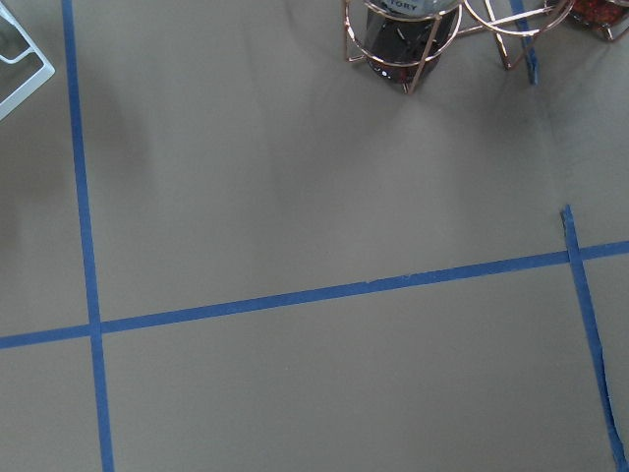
The distance between the lens and the spot at (285, 371) is 37 cm.
As far as I can tell, the spot at (290, 180) is 39 cm from the camera.
A string stretched from the spot at (230, 431) to the spot at (367, 452) would measure 11 cm.
From the lens, the spot at (230, 431) is about 37 cm away.
The spot at (236, 348) sits 38 cm from the camera.
The segment joining the spot at (285, 371) and the spot at (486, 124) has a length of 26 cm.
